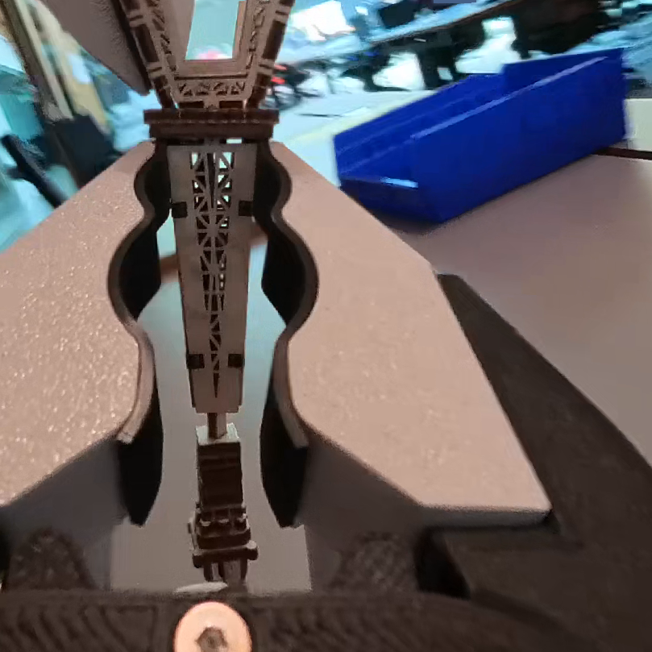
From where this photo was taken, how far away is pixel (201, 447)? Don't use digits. one hundred forty-nine millimetres
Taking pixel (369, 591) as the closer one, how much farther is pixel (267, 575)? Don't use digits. two hundred eighty-eight millimetres
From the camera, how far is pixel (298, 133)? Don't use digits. one thousand six hundred twenty-one millimetres
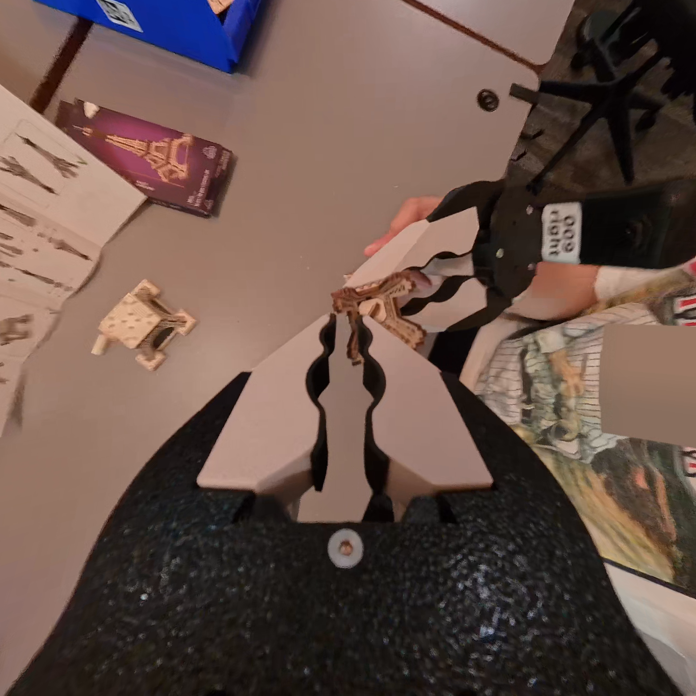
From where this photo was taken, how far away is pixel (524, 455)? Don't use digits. seventy millimetres
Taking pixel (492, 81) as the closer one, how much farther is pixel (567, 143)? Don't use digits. seven hundred three millimetres
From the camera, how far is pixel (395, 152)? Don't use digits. four hundred thirteen millimetres
